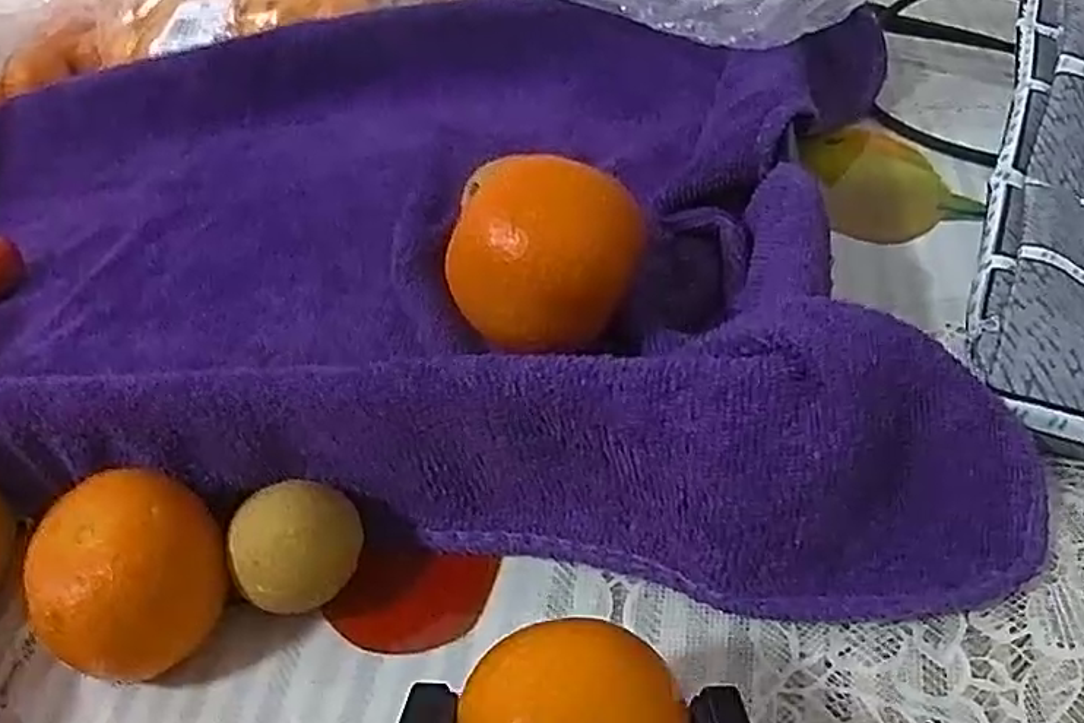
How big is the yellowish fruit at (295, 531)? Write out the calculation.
Real span: about 2.3 cm
Edges: (295, 481), (295, 614)
Apparent span = 614 - 481 = 133 px
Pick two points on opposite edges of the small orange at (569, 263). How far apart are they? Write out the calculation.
Real span: about 3.7 cm
Edges: (453, 228), (632, 283)
Apparent span = sqrt((632 - 453)^2 + (283 - 228)^2) = 187 px
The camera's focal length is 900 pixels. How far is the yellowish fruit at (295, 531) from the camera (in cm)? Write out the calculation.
Distance from the camera = focal length * real span / apparent span = 900 * 2.3 / 133 = 15.6 cm
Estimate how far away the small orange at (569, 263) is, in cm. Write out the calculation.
Distance from the camera = focal length * real span / apparent span = 900 * 3.7 / 187 = 17.8 cm
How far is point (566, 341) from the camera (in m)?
0.175
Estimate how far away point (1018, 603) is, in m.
0.136
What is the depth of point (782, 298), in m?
0.147
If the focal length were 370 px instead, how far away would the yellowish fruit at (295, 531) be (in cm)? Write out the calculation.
Distance from the camera = focal length * real span / apparent span = 370 * 2.3 / 133 = 6.4 cm
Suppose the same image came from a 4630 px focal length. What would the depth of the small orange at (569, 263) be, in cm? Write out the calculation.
Distance from the camera = focal length * real span / apparent span = 4630 * 3.7 / 187 = 91.6 cm
